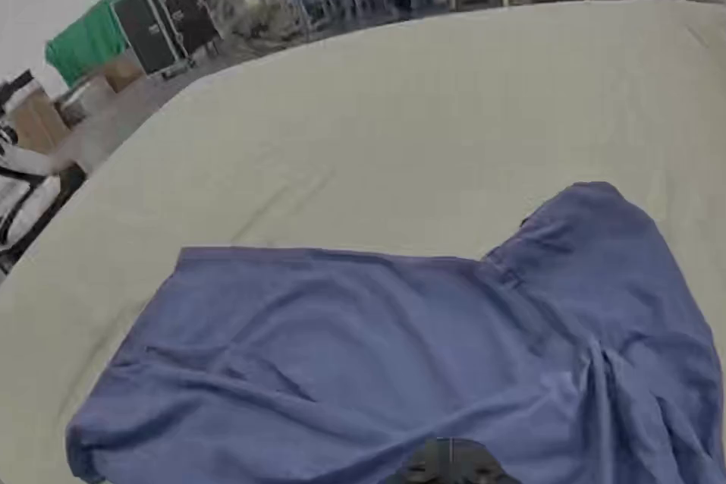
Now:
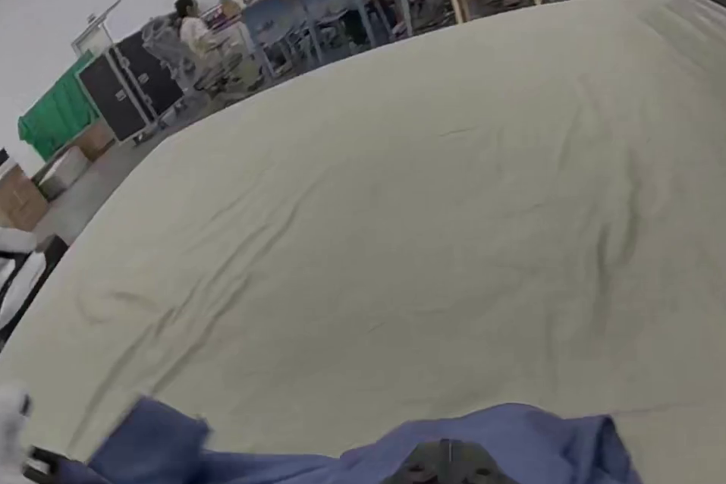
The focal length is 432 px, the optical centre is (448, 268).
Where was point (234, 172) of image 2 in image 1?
[264, 124]
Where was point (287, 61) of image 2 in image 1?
[325, 16]
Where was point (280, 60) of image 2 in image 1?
[319, 14]
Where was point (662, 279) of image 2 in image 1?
[683, 299]
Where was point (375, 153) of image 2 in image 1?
[412, 127]
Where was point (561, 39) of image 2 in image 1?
[610, 39]
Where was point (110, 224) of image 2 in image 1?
[130, 160]
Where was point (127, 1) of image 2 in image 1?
out of view
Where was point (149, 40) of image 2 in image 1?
out of view
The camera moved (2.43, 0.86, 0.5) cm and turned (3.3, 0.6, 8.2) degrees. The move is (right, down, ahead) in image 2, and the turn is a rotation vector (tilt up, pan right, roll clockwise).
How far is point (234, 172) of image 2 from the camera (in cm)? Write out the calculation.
In image 1: (264, 124)
Lens distortion: too large to triangulate
Estimated depth ≈ 85.9 cm
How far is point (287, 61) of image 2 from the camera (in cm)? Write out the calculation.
In image 1: (325, 16)
Lens distortion: too large to triangulate
Estimated depth ≈ 387.3 cm
